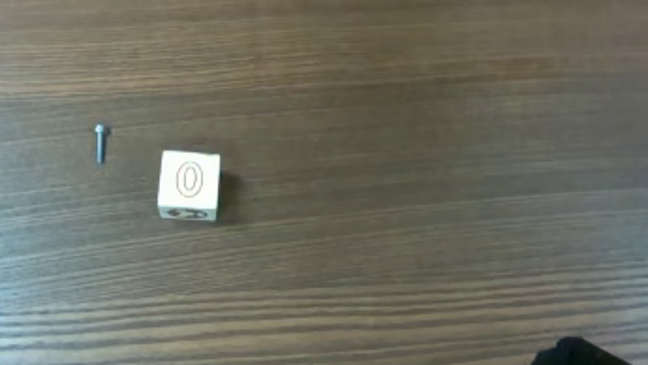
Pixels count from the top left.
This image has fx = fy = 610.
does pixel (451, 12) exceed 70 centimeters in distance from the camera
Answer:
no
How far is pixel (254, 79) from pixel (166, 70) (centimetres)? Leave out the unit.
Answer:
5.4
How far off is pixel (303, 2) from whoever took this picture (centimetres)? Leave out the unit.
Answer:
39.0
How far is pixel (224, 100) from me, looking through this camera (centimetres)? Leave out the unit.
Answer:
35.9
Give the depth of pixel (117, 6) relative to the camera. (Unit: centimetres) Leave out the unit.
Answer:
36.6
